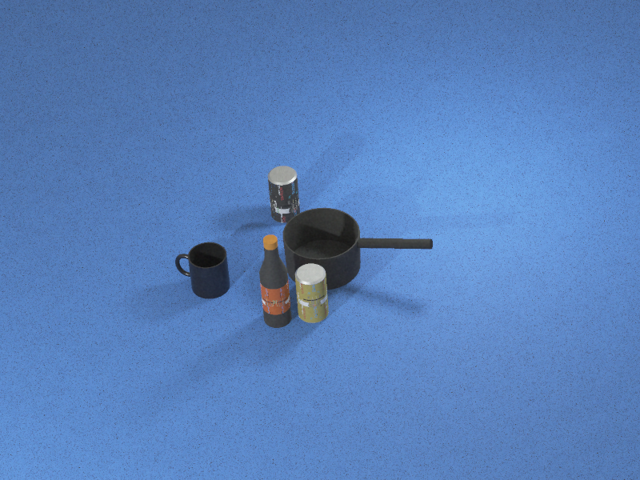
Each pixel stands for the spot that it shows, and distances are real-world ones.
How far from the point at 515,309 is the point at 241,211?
0.702 meters

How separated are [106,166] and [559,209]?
3.514 ft

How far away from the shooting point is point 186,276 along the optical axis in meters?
5.015

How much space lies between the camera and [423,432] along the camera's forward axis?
4624mm

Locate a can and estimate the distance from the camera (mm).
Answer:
[311, 293], 4816 mm

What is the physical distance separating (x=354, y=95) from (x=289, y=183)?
0.492m

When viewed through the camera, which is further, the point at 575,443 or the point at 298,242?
the point at 298,242

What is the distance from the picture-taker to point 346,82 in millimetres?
5501

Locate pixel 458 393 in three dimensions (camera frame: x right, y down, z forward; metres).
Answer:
(0.289, 0.319, 4.701)

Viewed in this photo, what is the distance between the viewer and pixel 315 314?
4.858 metres

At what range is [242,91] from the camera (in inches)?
216.38

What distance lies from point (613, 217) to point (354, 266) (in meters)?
0.606

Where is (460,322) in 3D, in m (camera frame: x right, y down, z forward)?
(0.302, 0.176, 4.858)

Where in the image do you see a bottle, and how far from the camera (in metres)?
(274, 286), 4.793 metres

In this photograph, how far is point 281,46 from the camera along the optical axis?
562.4cm

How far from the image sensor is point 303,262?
16.105 feet

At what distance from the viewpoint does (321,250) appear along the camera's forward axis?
5046mm

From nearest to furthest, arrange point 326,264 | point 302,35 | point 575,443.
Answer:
point 575,443 < point 326,264 < point 302,35

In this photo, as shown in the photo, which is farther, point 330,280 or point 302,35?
point 302,35
